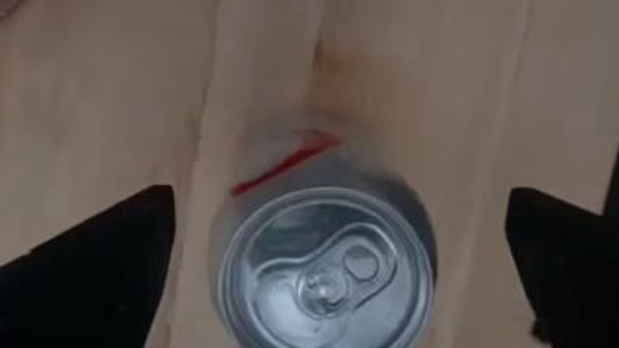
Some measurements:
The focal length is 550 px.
Question: The silver-topped can at x=326, y=280 — depth?
Answer: roughly 13.6 cm

Question: Calculate the end-effector-frame translation, excluding approach, that aligns the gripper with the silver-topped can at x=326, y=280.
Answer: 0.2 cm to the left / 2.9 cm down

